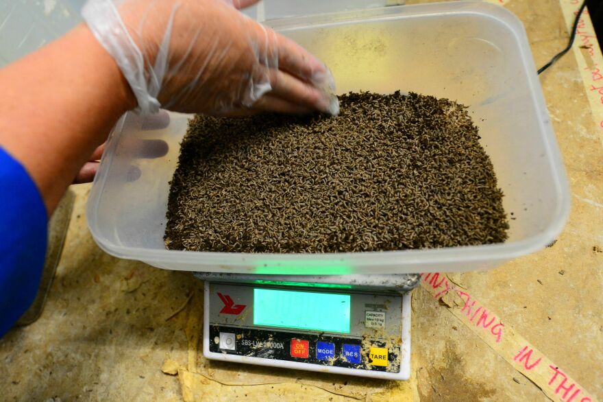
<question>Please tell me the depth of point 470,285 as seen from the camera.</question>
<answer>45.5 cm</answer>
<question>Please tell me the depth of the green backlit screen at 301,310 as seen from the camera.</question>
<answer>43.0 cm</answer>
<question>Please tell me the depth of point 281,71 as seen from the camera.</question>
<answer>44.1 cm</answer>
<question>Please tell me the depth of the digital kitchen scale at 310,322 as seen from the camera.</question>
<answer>42.9 cm</answer>
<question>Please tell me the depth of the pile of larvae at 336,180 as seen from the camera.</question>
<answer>44.3 cm</answer>
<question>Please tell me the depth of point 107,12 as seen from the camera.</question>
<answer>35.3 cm</answer>
